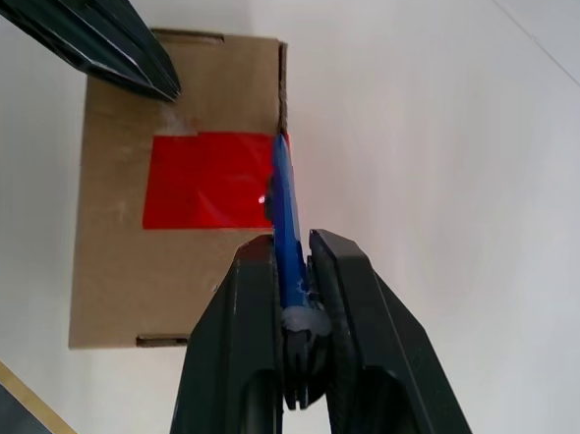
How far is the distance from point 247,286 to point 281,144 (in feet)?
0.229

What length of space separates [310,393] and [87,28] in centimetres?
13.4

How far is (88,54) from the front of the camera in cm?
13.0

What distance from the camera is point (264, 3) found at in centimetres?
24.8

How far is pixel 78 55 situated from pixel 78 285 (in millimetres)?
82

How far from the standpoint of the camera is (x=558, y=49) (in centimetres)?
29.4

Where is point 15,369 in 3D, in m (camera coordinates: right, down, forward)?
(-0.151, 0.084, 0.204)

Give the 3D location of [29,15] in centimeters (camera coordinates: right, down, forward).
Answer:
(-8.3, -6.4, 11.7)

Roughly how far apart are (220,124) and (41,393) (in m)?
0.180

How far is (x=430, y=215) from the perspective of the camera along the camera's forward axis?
0.252 metres

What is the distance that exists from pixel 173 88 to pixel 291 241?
10.4cm

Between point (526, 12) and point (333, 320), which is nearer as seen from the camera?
point (333, 320)

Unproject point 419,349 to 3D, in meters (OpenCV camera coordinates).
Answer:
(0.020, 0.021, 0.061)

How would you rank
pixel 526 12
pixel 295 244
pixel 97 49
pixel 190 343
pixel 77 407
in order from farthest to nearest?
pixel 526 12 > pixel 77 407 > pixel 97 49 > pixel 295 244 > pixel 190 343

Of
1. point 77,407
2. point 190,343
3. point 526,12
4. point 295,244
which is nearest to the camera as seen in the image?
point 190,343

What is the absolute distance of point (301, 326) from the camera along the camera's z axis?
2.60 inches

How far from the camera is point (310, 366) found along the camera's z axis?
0.064 metres

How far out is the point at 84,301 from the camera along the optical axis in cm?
13.6

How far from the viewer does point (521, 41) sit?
11.35 inches

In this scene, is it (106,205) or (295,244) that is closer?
(295,244)

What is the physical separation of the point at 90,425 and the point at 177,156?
0.163 m

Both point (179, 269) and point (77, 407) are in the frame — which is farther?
point (77, 407)

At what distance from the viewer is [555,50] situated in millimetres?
294
